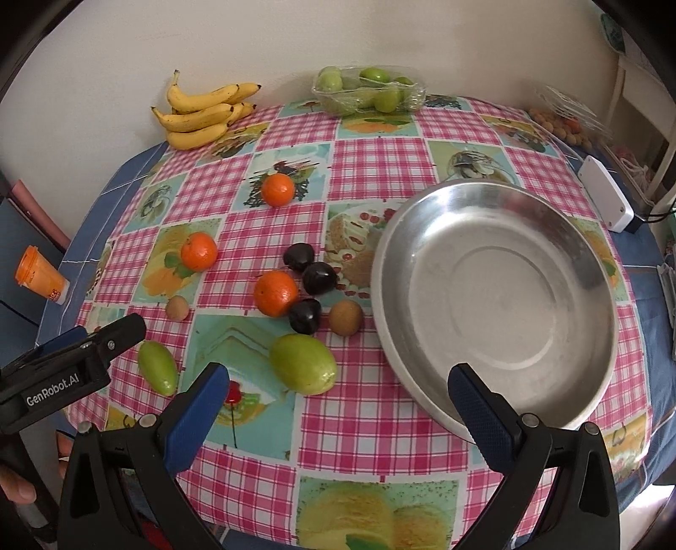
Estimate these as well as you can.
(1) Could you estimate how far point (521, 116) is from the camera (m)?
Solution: 0.305 m
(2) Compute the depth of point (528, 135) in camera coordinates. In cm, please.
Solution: 28.3 cm
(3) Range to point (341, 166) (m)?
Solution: 0.287 m
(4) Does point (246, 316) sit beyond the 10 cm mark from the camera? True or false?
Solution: true
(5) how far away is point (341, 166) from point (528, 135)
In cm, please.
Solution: 33.0 cm
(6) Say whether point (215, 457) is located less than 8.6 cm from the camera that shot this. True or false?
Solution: false
